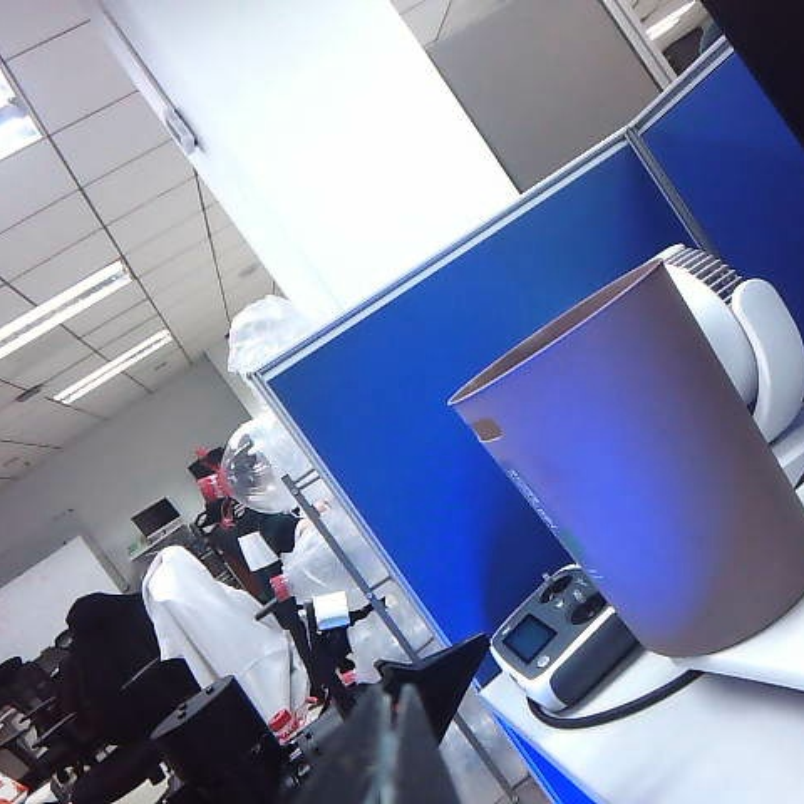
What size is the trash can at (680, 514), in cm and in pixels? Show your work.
Real span: about 29.8 cm
Edge pixels: (548, 323), (760, 629)
Span in the image = sqrt((760 - 548)^2 + (629 - 323)^2) = 372 px
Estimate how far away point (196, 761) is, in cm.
47.1
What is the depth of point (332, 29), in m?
2.09
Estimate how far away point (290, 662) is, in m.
2.63
